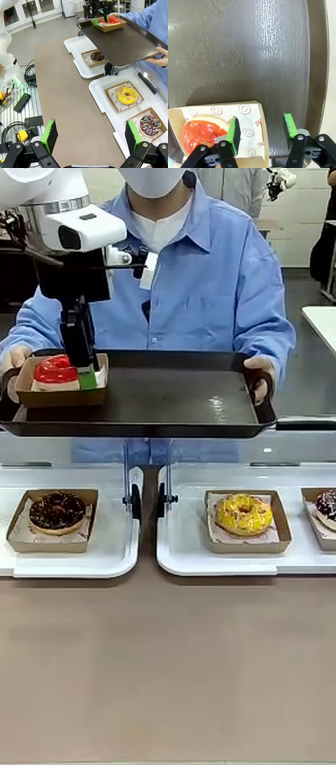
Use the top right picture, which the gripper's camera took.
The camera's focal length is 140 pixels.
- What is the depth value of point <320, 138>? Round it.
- That's 0.09 m.
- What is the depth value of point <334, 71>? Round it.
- That's 0.40 m.
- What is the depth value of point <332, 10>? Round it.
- That's 0.34 m.
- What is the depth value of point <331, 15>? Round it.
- That's 0.35 m.
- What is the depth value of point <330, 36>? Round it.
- That's 0.37 m.
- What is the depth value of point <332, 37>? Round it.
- That's 0.37 m.
